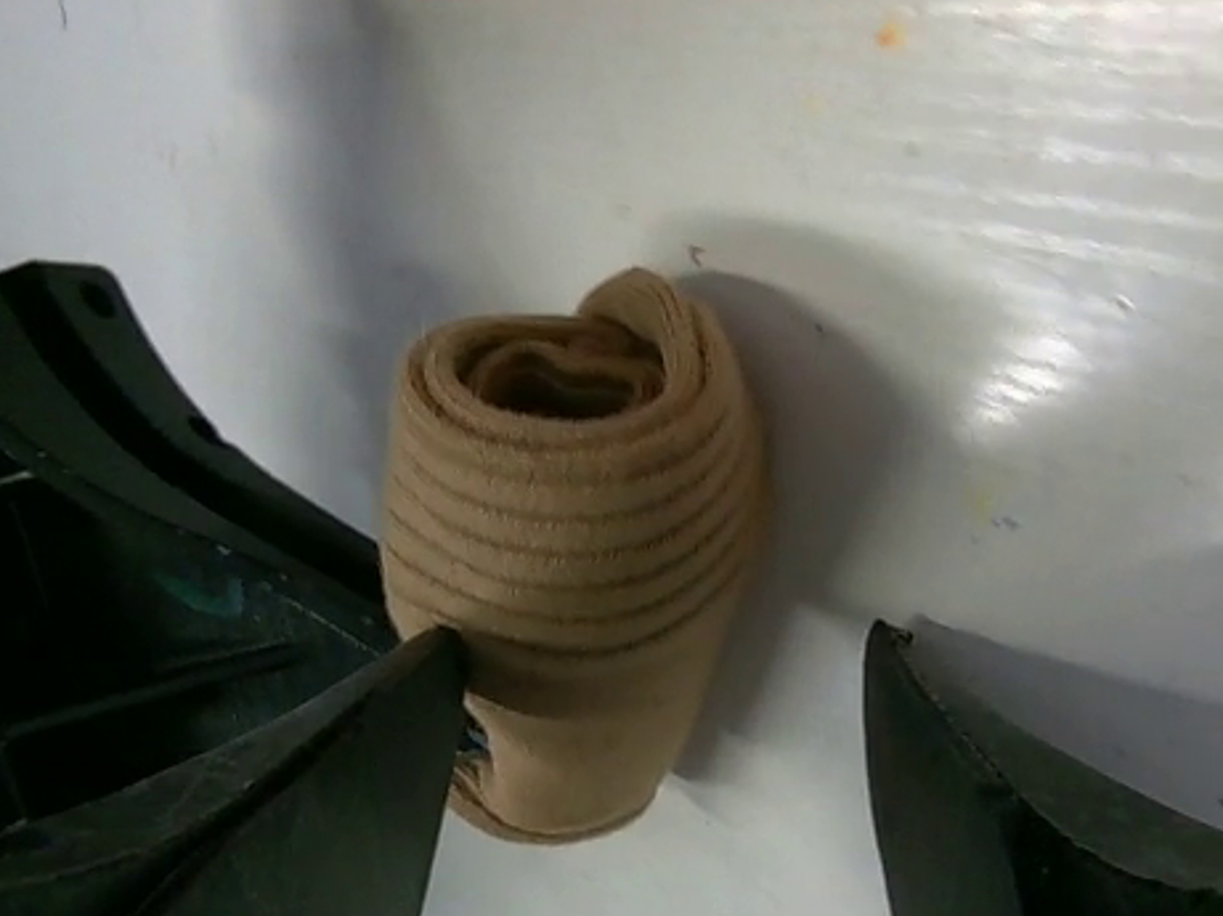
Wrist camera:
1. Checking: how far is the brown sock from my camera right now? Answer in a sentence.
The camera is separated from the brown sock by 0.134 m.
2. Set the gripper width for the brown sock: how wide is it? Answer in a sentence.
The real-world width of the brown sock is close to 0.057 m.
